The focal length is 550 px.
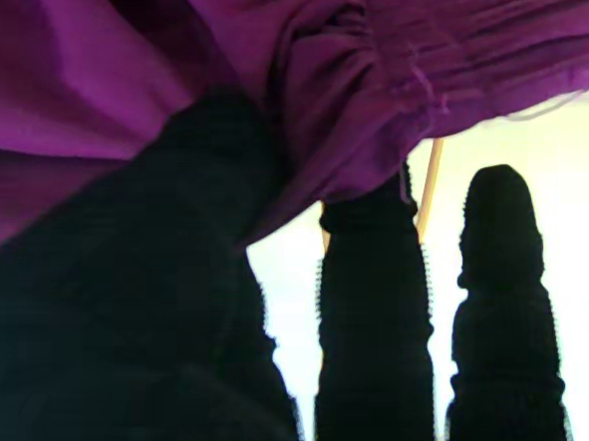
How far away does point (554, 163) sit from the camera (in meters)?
0.455

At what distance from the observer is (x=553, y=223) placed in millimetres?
455

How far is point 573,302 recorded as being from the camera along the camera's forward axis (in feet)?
1.450

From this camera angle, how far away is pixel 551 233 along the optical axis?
45.7cm

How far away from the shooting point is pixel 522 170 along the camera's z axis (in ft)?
1.548

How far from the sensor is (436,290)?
51.7cm

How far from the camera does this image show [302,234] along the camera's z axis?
0.629 m

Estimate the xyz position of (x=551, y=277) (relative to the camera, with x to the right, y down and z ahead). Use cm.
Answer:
(22.9, 5.0, 45.5)

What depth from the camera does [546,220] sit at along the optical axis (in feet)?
1.505

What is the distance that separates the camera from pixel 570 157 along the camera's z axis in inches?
17.59
